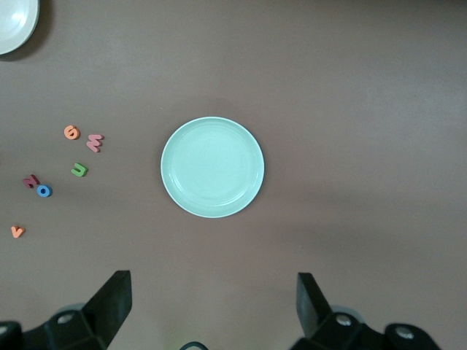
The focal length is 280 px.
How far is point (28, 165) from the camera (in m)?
0.573
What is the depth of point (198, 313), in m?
0.643
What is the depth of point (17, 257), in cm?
61.7
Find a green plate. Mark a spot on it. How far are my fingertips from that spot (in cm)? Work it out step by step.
Where the fingertips would meet: at (216, 278), depth ≈ 16.4 cm
Green plate: at (211, 162), depth ≈ 56.2 cm
Ahead = object depth - fingertip depth = 56.2 - 16.4 = 39.8 cm
Right of the fingertips ≈ -3.6 cm
Down from the fingertips ≈ -8.7 cm
Straight-line distance = √(ahead² + right² + down²) = √(39.8² + (-3.6)² + (-8.7)²) = 40.9 cm
